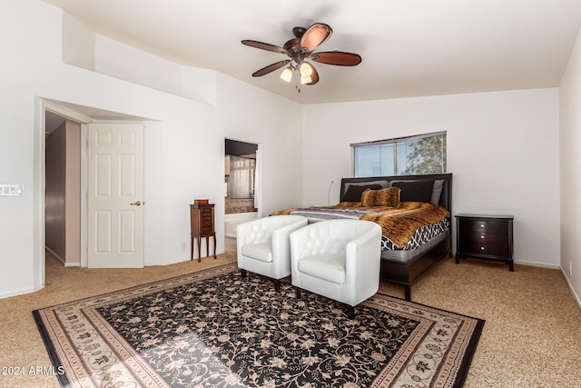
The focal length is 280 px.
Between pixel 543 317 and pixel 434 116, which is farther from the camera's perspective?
pixel 434 116

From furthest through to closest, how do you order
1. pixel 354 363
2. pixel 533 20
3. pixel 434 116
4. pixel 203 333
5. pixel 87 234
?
pixel 434 116 → pixel 87 234 → pixel 533 20 → pixel 203 333 → pixel 354 363

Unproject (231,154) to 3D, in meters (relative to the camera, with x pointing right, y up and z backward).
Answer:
(-1.24, 0.83, -5.85)

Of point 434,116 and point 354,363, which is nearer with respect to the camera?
point 354,363

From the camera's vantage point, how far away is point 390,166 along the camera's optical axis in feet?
17.4

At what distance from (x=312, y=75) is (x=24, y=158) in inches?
125

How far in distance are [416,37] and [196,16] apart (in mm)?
2316

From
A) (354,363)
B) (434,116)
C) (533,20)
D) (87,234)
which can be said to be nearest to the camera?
(354,363)

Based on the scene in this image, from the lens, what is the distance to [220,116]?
4688 mm

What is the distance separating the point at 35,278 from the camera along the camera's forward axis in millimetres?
2980

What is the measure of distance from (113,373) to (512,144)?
525cm

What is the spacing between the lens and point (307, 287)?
2609 millimetres

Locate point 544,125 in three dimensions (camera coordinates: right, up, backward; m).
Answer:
(3.54, 0.95, -3.92)

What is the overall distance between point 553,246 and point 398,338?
343cm

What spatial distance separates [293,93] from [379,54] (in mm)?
2222

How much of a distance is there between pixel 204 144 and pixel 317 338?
11.4 ft

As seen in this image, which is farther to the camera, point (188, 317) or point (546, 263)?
point (546, 263)

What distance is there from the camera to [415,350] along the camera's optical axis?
187cm

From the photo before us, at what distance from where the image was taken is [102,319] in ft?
7.62

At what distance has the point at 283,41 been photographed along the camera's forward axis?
3342mm

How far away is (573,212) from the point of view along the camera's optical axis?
9.43ft

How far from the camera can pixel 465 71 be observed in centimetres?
365

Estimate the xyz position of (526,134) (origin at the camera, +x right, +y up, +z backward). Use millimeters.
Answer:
(3371, 844, -4023)
